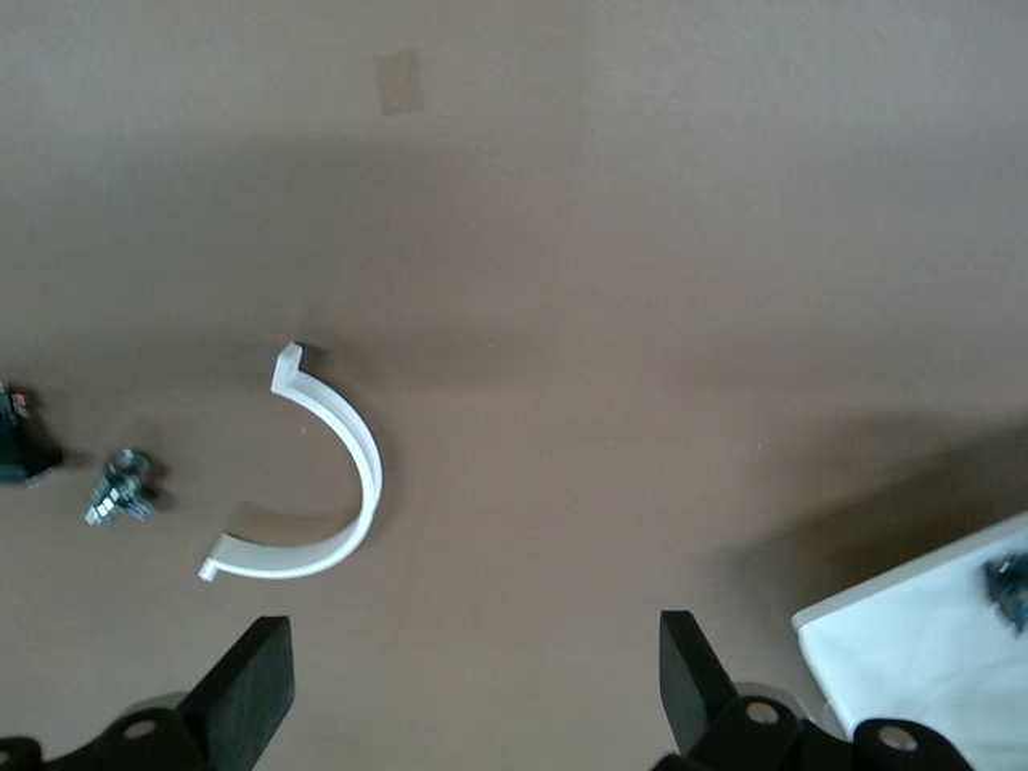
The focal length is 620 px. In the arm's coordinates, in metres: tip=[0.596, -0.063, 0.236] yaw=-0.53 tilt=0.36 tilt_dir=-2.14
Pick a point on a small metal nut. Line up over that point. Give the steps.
Small metal nut: at (121, 487)
Spot straight below the gripper: (507, 320)
Offset right in the picture ≈ -0.267 m
Offset up in the picture ≈ -0.111 m
Picture right, in the arm's axes = (cos(yaw), sin(yaw)) = (cos(-0.53), sin(-0.53)) = (0.863, -0.506)
Picture up, in the arm's axes = (-sin(yaw), cos(yaw)) = (0.506, 0.863)
Move = offset right · picture right + offset up · picture up = -0.267 · (0.863, -0.506) + (-0.111) · (0.506, 0.863) = (-0.287, 0.039) m
Goal = tip + move = (0.596, -0.063) + (-0.287, 0.039) = (0.309, -0.024) m
Distance to move = √((-0.287)² + 0.039²) = 0.290 m
Lined up already (within 0.02 m)? 0.290 ≥ 0.02, so no
